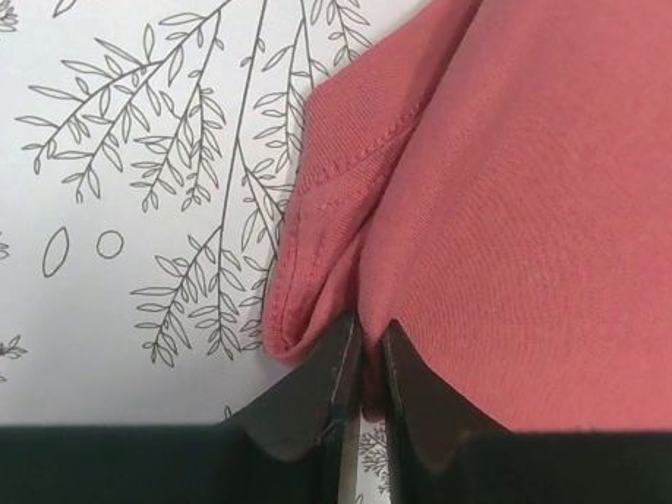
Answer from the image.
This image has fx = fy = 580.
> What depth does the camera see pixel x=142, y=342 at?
13.8 cm from the camera.
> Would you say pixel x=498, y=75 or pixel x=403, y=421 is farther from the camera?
Pixel x=498, y=75 is deeper.
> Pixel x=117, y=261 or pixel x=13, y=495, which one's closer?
Pixel x=13, y=495 sits closer.
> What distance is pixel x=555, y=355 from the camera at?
Approximately 16.4 cm.
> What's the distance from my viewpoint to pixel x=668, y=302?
I'd say 17.5 cm.
